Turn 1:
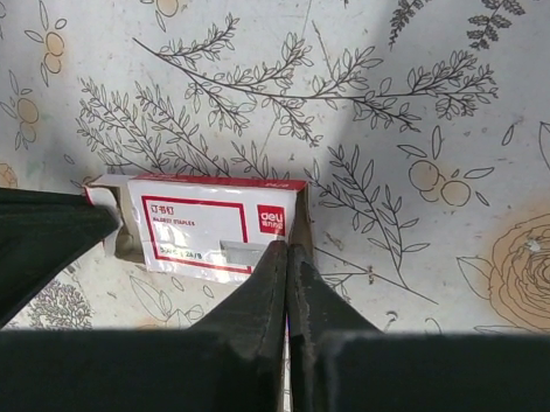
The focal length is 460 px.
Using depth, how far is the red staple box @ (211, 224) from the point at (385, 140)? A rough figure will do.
The point at (385, 140) lies at a distance from the red staple box @ (211, 224) of about 65 mm.

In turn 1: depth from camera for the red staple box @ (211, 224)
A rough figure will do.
The camera depth at the red staple box @ (211, 224) is 159 mm.

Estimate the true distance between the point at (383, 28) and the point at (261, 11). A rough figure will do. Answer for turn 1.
Straight-line distance, the point at (383, 28) to the point at (261, 11): 38 mm.

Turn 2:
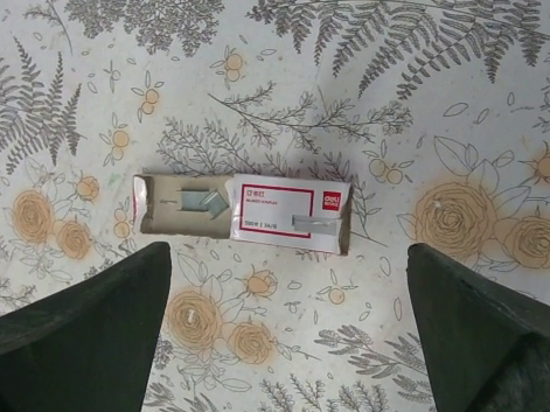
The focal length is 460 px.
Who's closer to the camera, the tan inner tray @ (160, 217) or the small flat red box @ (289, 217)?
Between the small flat red box @ (289, 217) and the tan inner tray @ (160, 217), the nearer to the camera turns out to be the small flat red box.

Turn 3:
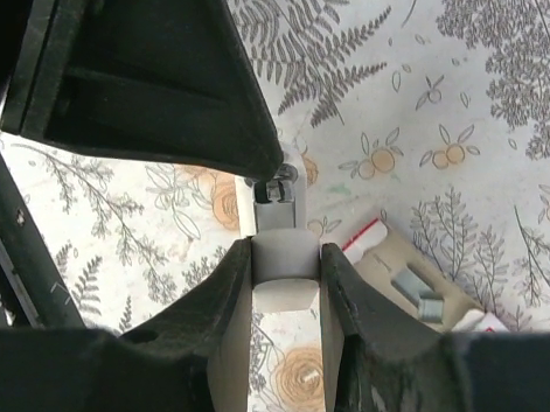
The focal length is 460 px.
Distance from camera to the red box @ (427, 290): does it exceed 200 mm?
Yes.

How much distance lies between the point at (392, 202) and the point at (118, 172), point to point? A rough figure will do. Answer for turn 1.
The vector from the point at (392, 202) to the point at (118, 172) has a length of 112 mm.

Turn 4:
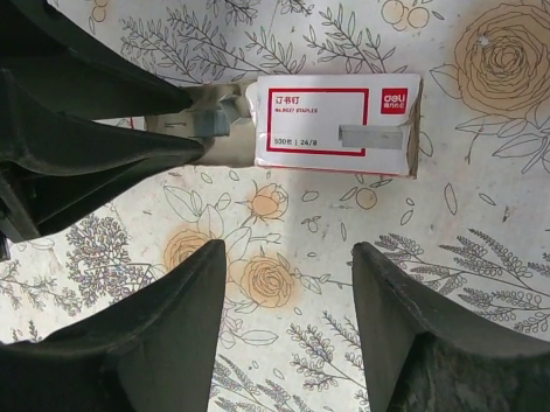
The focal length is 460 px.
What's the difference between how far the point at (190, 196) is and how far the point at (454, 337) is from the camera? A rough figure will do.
With the point at (454, 337) set to zero depth, the point at (190, 196) sits at 162 mm.

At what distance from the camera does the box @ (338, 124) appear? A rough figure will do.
Relative to the camera, the box @ (338, 124) sits at a depth of 183 mm.

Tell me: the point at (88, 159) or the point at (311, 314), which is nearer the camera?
Out of the point at (88, 159) and the point at (311, 314), closest to the camera is the point at (88, 159).

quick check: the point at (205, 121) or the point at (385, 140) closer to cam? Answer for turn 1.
Comparing how far the point at (205, 121) and the point at (385, 140) are from the camera, the nearer is the point at (385, 140).

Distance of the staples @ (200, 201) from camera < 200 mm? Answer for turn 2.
No.

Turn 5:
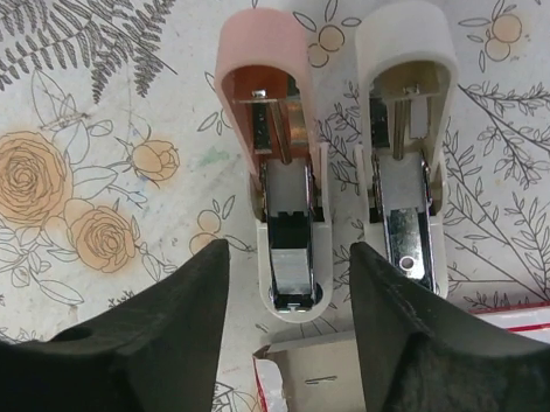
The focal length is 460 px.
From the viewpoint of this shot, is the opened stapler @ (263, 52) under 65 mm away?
No.

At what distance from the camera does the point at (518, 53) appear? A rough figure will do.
Looking through the camera, the point at (518, 53) is about 154 mm away.

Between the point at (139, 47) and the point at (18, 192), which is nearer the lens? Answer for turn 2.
Of the point at (18, 192) and the point at (139, 47), the lower depth value goes to the point at (139, 47).

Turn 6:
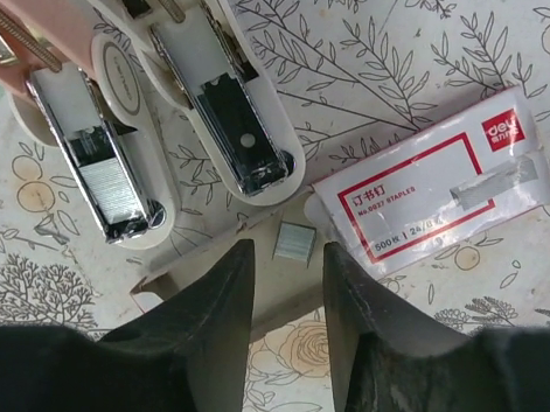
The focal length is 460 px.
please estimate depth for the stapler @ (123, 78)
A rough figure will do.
Looking through the camera, the stapler @ (123, 78) is about 133 mm away.

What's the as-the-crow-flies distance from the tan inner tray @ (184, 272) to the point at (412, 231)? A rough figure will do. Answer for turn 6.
The direct distance between the tan inner tray @ (184, 272) and the point at (412, 231) works out to 79 mm.

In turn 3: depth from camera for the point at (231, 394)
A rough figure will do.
The range from the camera to the point at (231, 394) is 88 mm.

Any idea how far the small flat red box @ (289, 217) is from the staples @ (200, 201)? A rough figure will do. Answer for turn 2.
The distance from the small flat red box @ (289, 217) to the staples @ (200, 201) is 63 mm.

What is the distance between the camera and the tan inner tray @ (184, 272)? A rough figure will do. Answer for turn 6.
The tan inner tray @ (184, 272) has a depth from the camera of 164 mm.

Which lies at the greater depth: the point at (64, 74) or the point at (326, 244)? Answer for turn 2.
Between the point at (64, 74) and the point at (326, 244), the object deeper in the scene is the point at (64, 74).

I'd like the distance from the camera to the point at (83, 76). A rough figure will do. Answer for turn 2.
Along the camera's viewing axis, the point at (83, 76) is 310 mm out.

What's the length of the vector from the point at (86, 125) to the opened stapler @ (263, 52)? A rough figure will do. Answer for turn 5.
The direct distance between the point at (86, 125) and the opened stapler @ (263, 52) works out to 110 mm.

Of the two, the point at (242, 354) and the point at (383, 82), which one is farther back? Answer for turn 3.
As for the point at (242, 354) and the point at (383, 82), the farther away is the point at (383, 82).

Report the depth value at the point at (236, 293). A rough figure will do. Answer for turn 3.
The point at (236, 293) sits 99 mm from the camera.

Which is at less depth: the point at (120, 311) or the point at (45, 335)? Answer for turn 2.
For the point at (120, 311) versus the point at (45, 335), closer to the camera is the point at (45, 335).

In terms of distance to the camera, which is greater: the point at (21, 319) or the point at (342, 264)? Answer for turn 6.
Between the point at (342, 264) and the point at (21, 319), the one that lies farther from the camera is the point at (21, 319).

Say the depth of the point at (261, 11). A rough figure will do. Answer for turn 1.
By my estimate, the point at (261, 11) is 139 mm from the camera.

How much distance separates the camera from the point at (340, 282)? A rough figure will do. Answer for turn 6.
The range from the camera to the point at (340, 282) is 105 mm.

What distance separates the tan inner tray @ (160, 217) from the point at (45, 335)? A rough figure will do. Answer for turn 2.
distance from the tan inner tray @ (160, 217) to the point at (45, 335) is roughly 226 mm

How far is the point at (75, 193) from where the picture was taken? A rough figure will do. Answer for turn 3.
Seen from the camera, the point at (75, 193) lies at a depth of 266 mm.

